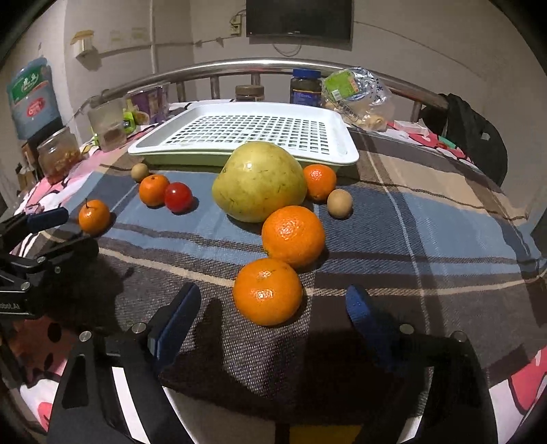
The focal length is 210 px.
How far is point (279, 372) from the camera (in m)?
0.101
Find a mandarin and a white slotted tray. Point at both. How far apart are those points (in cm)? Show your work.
Mandarin: pixel (266, 292), depth ≈ 10.7 cm
White slotted tray: pixel (312, 133), depth ≈ 32.4 cm
Difference in the image plane ≈ 20.6 cm
Depth difference = 32.4 - 10.7 = 21.7 cm
Straight-line distance = sqrt(difference in the image plane^2 + depth difference^2) = sqrt(20.6^2 + 21.7^2) = 29.9 cm
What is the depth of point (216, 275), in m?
0.148
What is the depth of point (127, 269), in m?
0.144
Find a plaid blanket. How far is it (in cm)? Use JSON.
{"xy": [431, 238], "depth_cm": 17.6}
